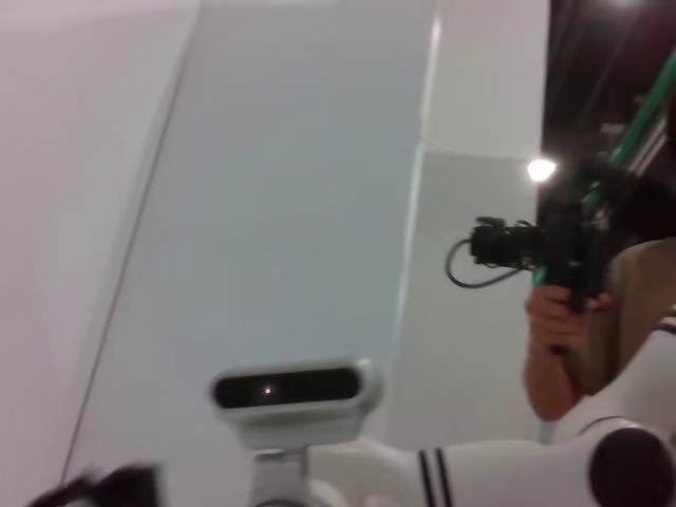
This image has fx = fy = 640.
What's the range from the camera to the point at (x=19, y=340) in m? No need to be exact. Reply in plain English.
Maybe 0.68 meters.

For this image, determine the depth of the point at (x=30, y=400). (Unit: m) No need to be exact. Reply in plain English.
0.71 meters from the camera.

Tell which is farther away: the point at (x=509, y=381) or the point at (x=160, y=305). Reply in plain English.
It's the point at (x=509, y=381).

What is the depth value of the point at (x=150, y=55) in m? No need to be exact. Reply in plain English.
The camera is 0.90 meters from the point at (x=150, y=55).

